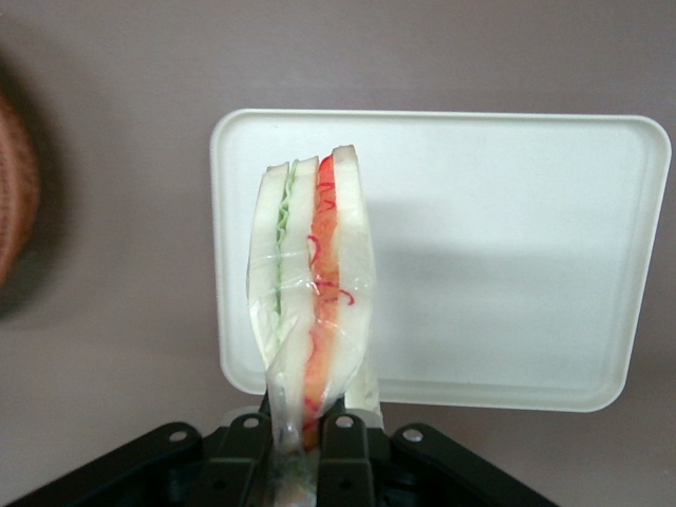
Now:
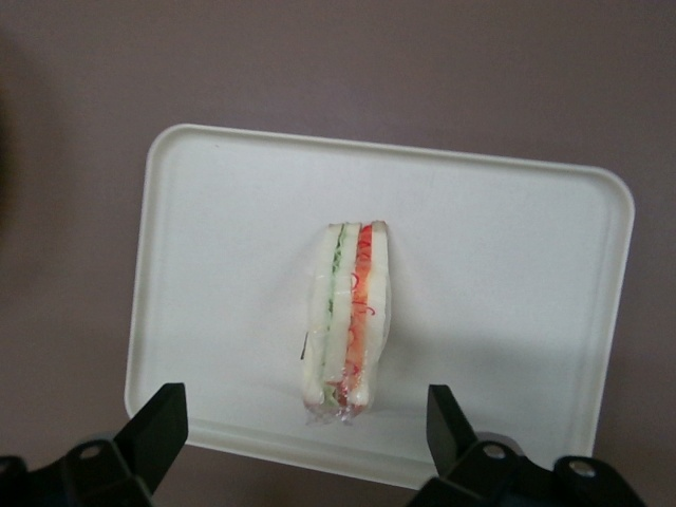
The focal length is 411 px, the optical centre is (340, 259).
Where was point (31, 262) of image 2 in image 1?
[112, 254]
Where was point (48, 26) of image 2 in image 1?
[86, 20]
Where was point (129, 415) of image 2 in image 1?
[228, 377]
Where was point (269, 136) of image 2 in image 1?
[327, 113]
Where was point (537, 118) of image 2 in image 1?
[580, 71]
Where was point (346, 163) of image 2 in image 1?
[403, 132]
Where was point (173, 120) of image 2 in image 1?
[230, 106]
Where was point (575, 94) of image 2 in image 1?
[617, 43]
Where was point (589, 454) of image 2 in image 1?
[627, 362]
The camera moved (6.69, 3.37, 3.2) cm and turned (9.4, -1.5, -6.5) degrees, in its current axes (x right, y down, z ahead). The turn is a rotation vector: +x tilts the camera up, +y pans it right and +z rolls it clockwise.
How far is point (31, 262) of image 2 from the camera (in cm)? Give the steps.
In image 1: (112, 254)
Lens distortion: small
With the camera's turn undone = (112, 254) rotated by (-9.4, 1.5, 6.5) degrees = (123, 296)
Shift in x = 123 - 31 = 92 px
Pixels from centre = 123 - 340 = -217 px
Depth = (focal length * move right - pixels from centre * move ahead) / shift = (411 * 6.69 - (-217) * 3.2) / 92 = (2749.59 - (-694.4)) / 92 = 3443.99 / 92 = 37.4 cm
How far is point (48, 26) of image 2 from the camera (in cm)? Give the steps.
In image 1: (86, 20)
Lens distortion: small
With the camera's turn undone = (86, 20) rotated by (-9.4, 1.5, 6.5) degrees = (142, 82)
Shift in x = 142 - 48 = 94 px
Pixels from centre = 142 - 340 = -198 px
Depth = (focal length * move right - pixels from centre * move ahead) / shift = (411 * 6.69 - (-198) * 3.2) / 94 = (2749.59 - (-633.6)) / 94 = 3383.19 / 94 = 36.0 cm
